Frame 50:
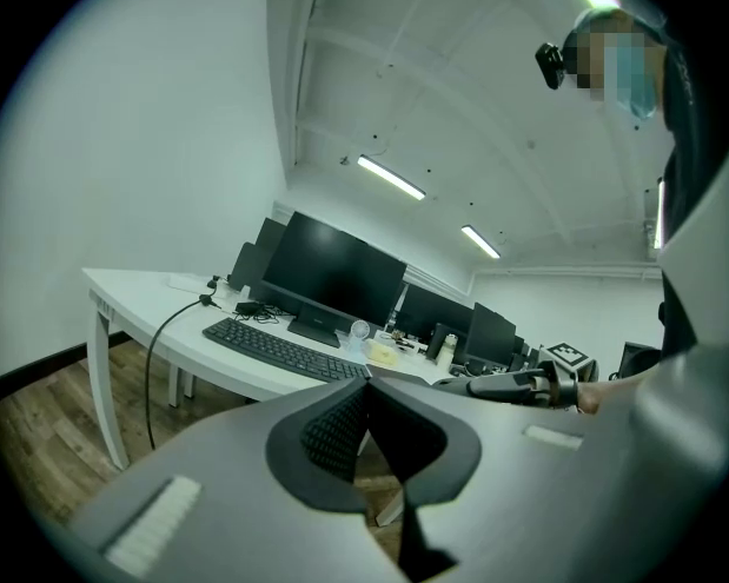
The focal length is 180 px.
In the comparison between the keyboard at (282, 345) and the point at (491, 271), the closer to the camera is the keyboard at (282, 345).
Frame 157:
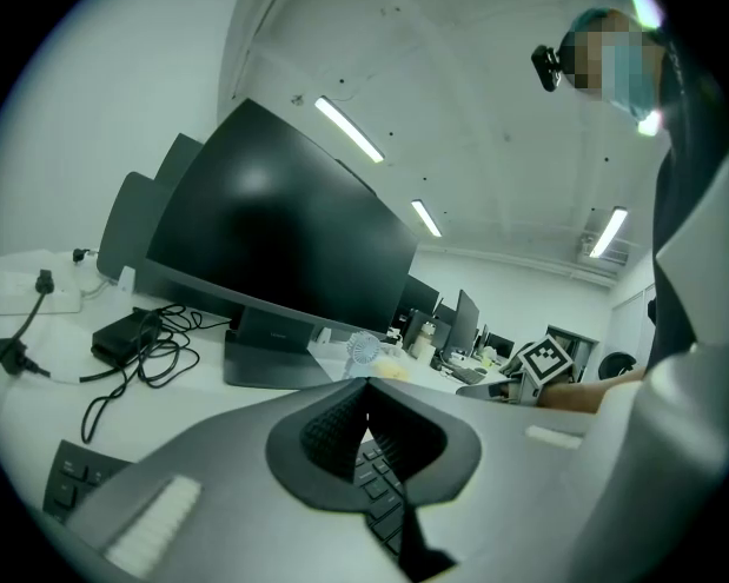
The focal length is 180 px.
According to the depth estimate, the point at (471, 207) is 3.19 m from the camera.
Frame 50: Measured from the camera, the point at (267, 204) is 2.66 m away.
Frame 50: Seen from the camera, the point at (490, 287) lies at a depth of 4.18 m.
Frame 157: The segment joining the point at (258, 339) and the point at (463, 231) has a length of 4.91 m.
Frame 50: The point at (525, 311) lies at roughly 3.24 m from the camera.
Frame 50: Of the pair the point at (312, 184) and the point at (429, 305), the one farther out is the point at (312, 184).
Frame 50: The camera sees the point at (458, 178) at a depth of 2.59 m.
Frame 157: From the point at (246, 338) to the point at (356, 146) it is 3.60 m.
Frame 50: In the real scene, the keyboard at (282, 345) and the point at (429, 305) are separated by 1.13 m, point to point.
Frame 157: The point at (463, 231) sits 4.07 m from the camera.
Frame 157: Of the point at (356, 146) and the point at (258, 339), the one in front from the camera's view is the point at (258, 339).
